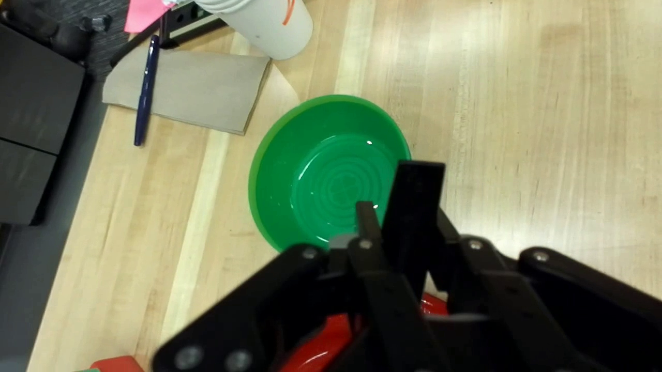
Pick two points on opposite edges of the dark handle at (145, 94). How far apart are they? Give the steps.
True span ≈ 13.6 cm
Edges: (138, 145), (154, 34)
Span in the image = sqrt((154 - 138)^2 + (145 - 34)^2) = 112 px
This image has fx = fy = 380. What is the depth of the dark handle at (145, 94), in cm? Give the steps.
Depth = focal length * true span / span in the image = 380 * 13.6 / 112 = 46.1 cm
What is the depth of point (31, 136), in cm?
217.7
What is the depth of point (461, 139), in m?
0.286
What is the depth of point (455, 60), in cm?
30.4
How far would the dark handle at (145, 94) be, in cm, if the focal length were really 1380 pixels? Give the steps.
Depth = focal length * true span / span in the image = 1380 * 13.6 / 112 = 167.6 cm
